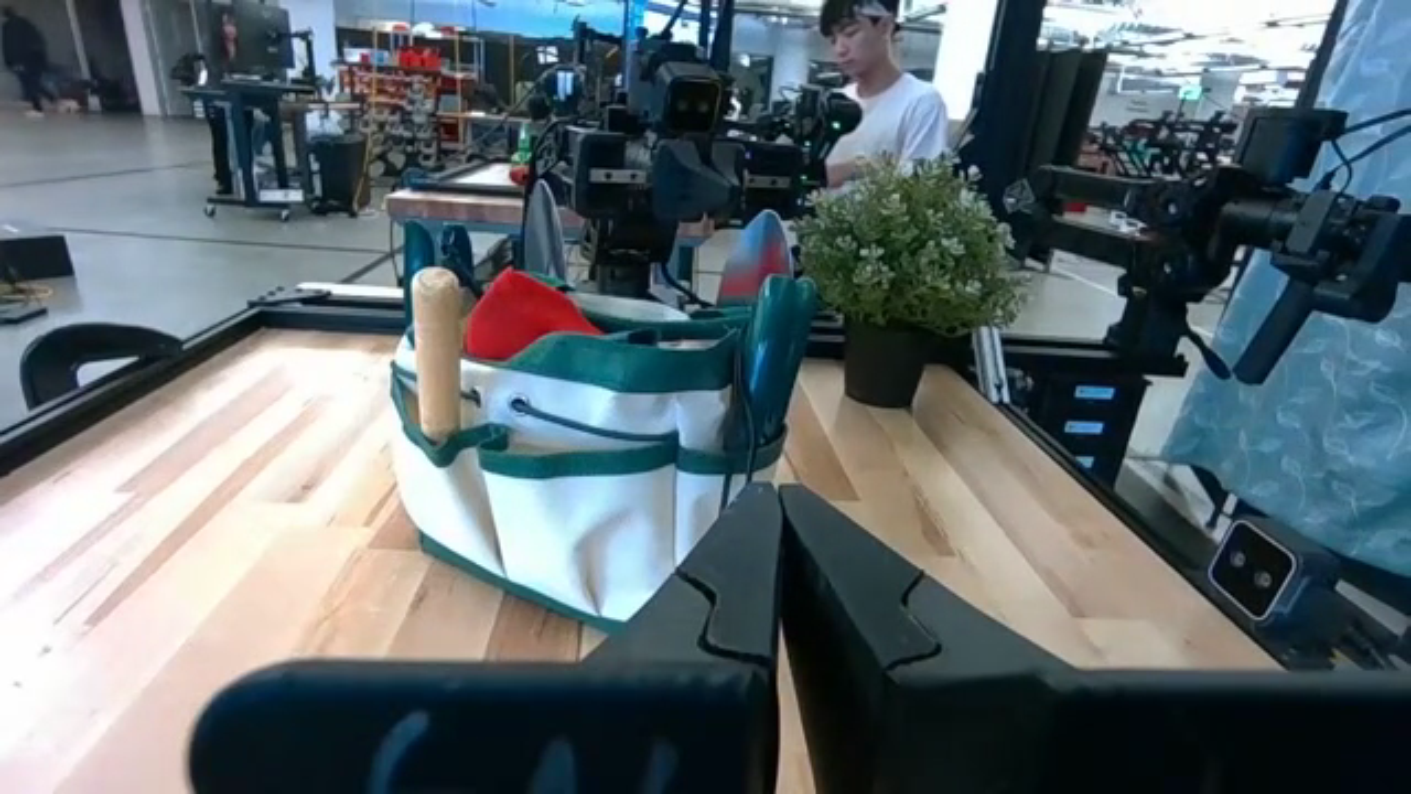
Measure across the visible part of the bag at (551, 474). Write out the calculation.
True span ~ 18.8 cm
Edge pixels: (403, 496), (780, 442)
Span in pixels = sqrt((780 - 403)**2 + (496 - 442)**2) = 381 px
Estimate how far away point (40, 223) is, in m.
4.242
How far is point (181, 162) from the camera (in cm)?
526.5
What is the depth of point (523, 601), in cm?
37.3
